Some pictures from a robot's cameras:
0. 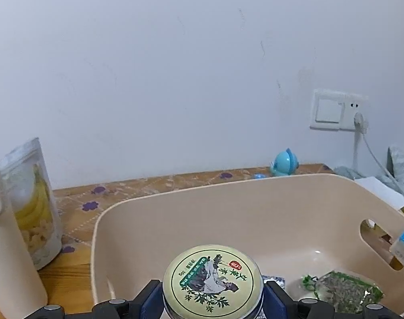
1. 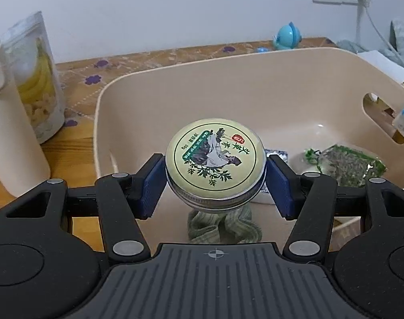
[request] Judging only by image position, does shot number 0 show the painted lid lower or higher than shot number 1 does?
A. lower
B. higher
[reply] A
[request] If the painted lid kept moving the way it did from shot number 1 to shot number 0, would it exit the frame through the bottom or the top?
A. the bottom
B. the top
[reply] A
